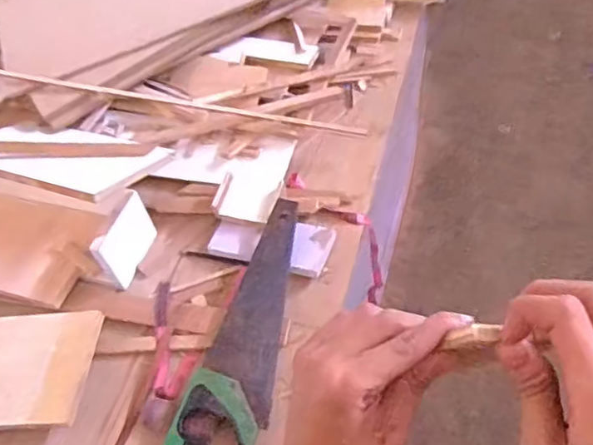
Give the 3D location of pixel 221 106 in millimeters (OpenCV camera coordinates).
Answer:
(-138, -217, 1098)

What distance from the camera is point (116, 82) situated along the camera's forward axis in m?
1.143

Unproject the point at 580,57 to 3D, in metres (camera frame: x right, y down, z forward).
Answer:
(0.975, -0.568, 2.021)

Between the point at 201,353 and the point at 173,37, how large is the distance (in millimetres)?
626

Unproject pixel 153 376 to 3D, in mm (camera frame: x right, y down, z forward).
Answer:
(-204, 219, 858)

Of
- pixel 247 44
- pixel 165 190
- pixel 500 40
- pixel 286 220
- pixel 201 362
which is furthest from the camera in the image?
pixel 500 40

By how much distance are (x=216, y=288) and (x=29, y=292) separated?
0.292m

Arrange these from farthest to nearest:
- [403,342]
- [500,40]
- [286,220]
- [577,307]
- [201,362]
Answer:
[500,40] > [286,220] > [201,362] > [403,342] > [577,307]

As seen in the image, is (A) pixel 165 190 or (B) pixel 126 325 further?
(A) pixel 165 190

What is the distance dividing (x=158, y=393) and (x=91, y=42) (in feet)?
2.578

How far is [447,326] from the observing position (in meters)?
0.338

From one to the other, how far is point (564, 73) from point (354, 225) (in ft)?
4.615

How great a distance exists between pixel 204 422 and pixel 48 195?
0.450 meters

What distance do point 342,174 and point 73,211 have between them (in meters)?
0.447

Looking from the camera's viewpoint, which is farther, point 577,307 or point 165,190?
point 165,190

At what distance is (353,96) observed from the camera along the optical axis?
115.2cm

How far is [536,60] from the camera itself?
6.723 ft

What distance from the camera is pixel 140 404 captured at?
83.4 centimetres

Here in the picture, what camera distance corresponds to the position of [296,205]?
972 millimetres

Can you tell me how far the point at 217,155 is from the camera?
1.094 meters

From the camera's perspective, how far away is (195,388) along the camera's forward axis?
821mm

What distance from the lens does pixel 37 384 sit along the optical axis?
33.80 inches

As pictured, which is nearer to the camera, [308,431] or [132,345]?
[308,431]
